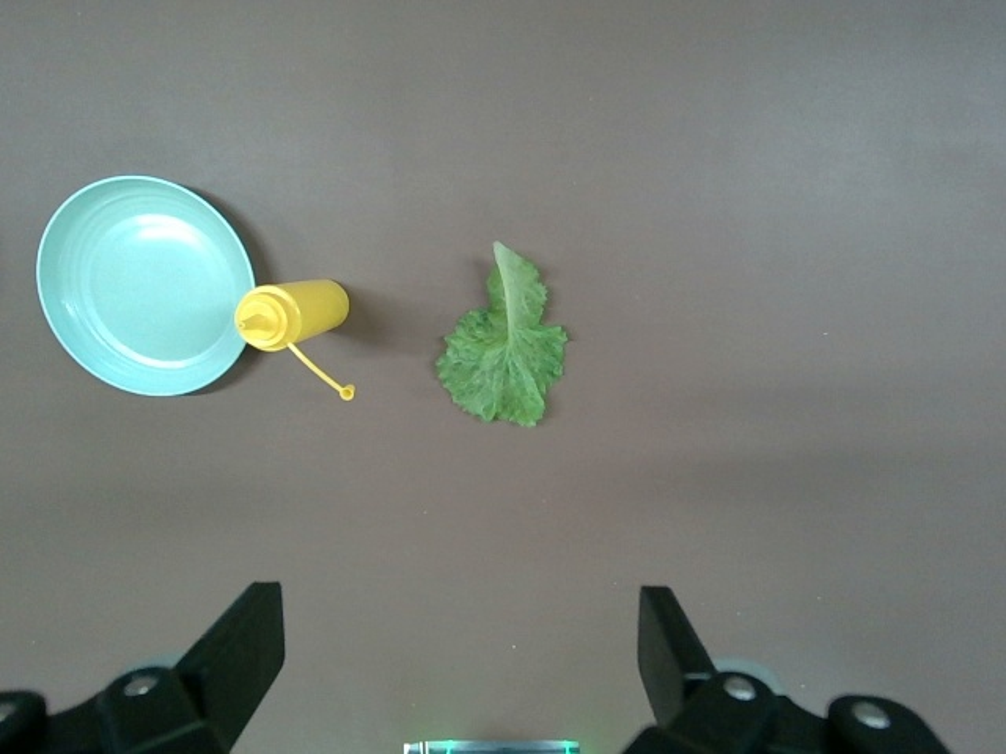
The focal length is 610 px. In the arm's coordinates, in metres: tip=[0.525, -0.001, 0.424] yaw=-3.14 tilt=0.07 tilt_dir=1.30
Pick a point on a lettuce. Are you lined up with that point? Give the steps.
Lettuce: at (505, 347)
Where the gripper would land: (499, 362)
Gap right in the image: about 0.005 m
Gap up in the image: about 0.014 m
Image right, in the arm's axes = (cos(yaw), sin(yaw)) = (cos(-3.14), sin(-3.14)) = (-1.000, -0.002)
Image up, in the arm's axes = (-sin(yaw), cos(yaw)) = (0.002, -1.000)
Move = gap right * image right + gap up * image up = 0.005 * (-1.000, -0.002) + 0.014 * (0.002, -1.000) = (-0.005, -0.014) m
Goal = tip + move = (0.525, -0.001) + (-0.005, -0.014) = (0.520, -0.015) m
Distance to move = sqrt((-0.005)^2 + (-0.014)^2) = 0.015 m
Lined up (within 0.02 m)? 0.015 < 0.02, so yes
